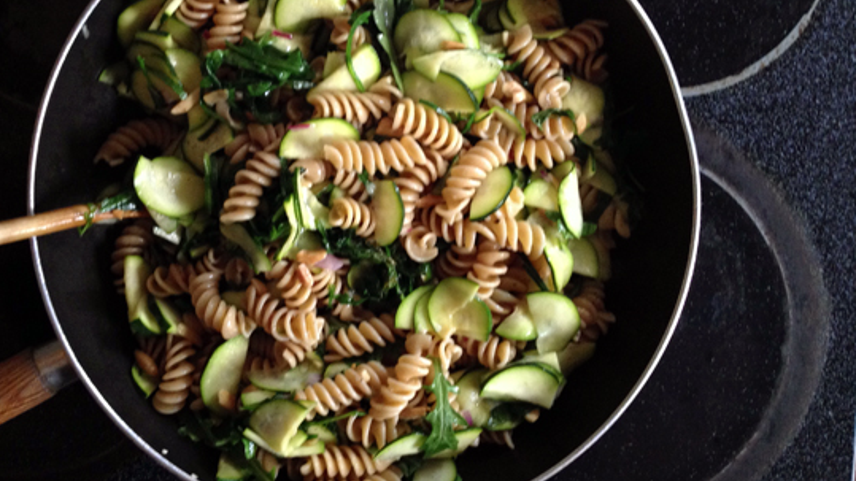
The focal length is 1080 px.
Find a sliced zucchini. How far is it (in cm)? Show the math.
Location: (461, 65)
Endpoints: (413, 62), (502, 69)
Apparent size = √((502 - 413)² + (69 - 62)²) = 89 px
Physical size ≈ 3.9 cm
Distance = focal length · physical size / apparent size = 1080 · 3.9 / 89 = 47.3 cm
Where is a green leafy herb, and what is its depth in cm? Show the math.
Location: (254, 76)
Endpoints: (204, 76), (313, 76)
Apparent size = 313 - 204 = 109 px
Physical size ≈ 4.8 cm
Distance = focal length · physical size / apparent size = 1080 · 4.8 / 109 = 47.6 cm
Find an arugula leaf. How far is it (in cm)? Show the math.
Location: (442, 415)
Endpoints: (439, 362), (442, 450)
Apparent size = √((442 - 439)² + (450 - 362)²) = 88 px
Physical size ≈ 3.8 cm
Distance = focal length · physical size / apparent size = 1080 · 3.8 / 88 = 46.6 cm
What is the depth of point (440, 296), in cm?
47.7
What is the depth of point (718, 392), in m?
0.52
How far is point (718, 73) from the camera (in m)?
0.53
